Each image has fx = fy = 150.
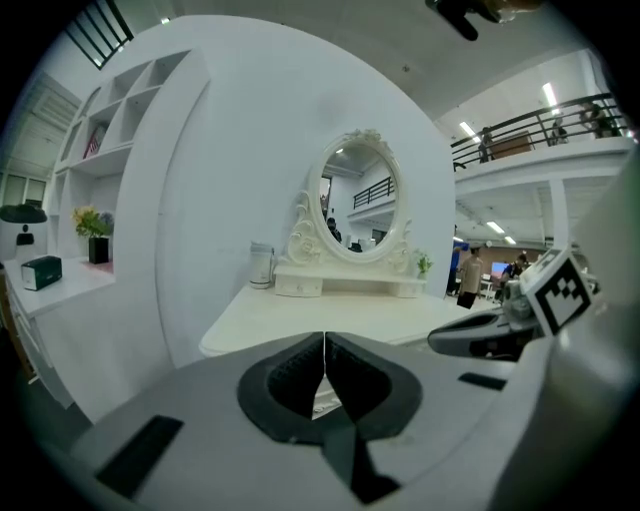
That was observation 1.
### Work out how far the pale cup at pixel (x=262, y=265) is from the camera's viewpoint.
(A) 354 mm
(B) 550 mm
B

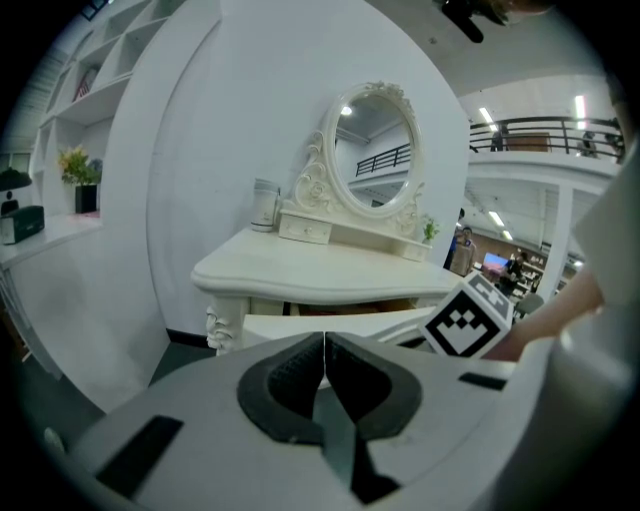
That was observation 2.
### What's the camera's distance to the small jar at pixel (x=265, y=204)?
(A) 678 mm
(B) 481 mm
B

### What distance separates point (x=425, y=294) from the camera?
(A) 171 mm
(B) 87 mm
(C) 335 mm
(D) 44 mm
C

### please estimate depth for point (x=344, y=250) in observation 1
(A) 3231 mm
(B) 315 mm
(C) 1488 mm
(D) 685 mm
D

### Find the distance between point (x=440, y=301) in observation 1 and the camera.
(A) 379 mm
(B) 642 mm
B

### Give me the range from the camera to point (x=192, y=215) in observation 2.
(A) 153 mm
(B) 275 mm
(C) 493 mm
C

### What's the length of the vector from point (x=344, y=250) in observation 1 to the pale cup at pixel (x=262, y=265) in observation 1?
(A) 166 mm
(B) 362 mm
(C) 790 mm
B

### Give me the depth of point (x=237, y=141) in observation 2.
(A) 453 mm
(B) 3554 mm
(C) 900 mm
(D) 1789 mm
A

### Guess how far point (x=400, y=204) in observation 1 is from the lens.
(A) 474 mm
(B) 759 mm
B

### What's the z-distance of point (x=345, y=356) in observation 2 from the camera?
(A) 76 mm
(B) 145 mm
A

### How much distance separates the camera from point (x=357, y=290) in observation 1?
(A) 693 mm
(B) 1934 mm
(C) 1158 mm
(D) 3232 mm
A

